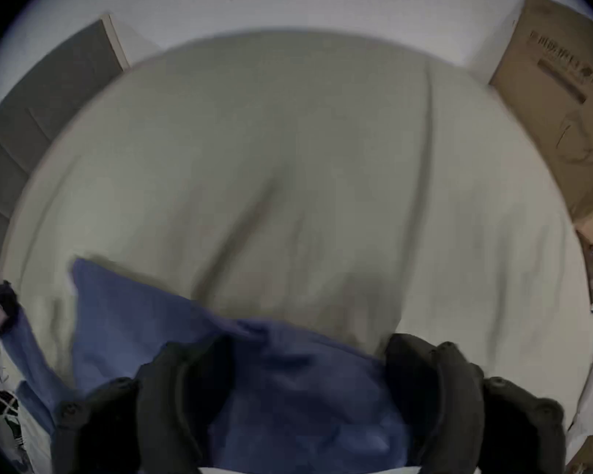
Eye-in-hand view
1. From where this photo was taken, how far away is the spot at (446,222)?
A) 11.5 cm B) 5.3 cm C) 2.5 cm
A) 11.5 cm
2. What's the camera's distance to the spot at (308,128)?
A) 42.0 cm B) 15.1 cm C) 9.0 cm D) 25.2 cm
B) 15.1 cm
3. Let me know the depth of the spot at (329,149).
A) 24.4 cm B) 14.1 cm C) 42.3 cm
B) 14.1 cm
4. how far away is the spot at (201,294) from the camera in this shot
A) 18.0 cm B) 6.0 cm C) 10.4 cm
C) 10.4 cm
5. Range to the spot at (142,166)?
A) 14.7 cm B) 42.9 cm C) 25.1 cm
A) 14.7 cm
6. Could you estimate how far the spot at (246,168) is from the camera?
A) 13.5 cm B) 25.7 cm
A) 13.5 cm
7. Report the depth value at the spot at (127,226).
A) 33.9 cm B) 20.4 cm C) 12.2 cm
C) 12.2 cm
